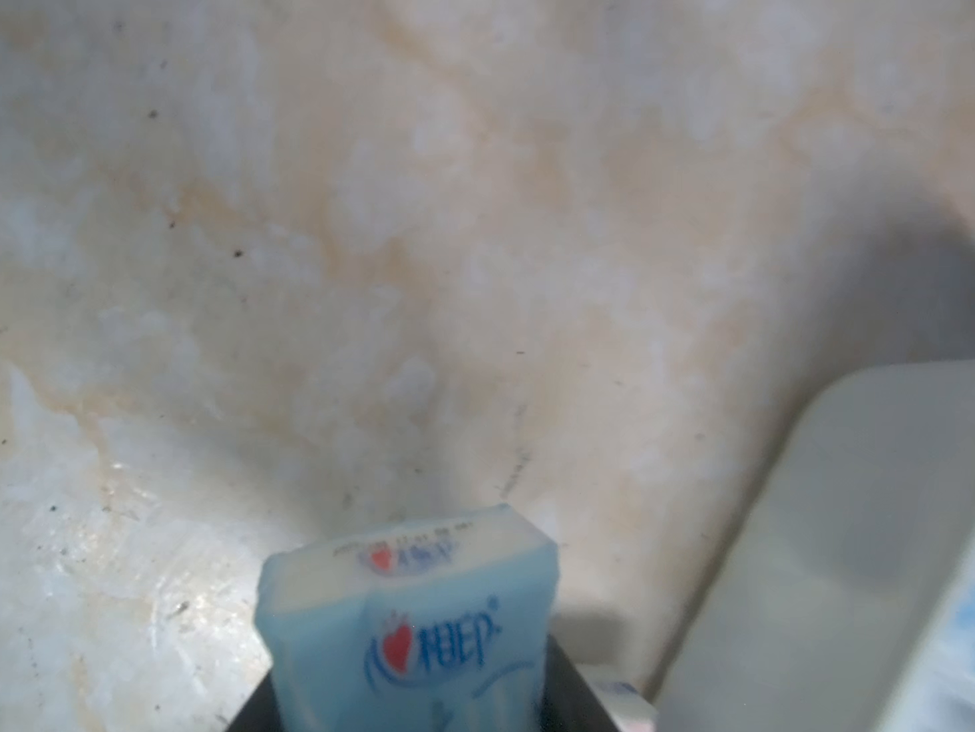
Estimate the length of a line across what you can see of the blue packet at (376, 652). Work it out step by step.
Actual span: about 4.2 cm
Edge pixels: (271, 652), (545, 652)
Span in the image = 545 - 271 = 274 px
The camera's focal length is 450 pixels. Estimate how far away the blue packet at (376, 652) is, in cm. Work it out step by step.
Depth = focal length * actual span / span in the image = 450 * 4.2 / 274 = 6.9 cm
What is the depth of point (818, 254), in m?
0.17
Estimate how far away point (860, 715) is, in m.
0.10
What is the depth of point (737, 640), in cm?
14.2
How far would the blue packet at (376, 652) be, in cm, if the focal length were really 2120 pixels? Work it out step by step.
Depth = focal length * actual span / span in the image = 2120 * 4.2 / 274 = 32.5 cm
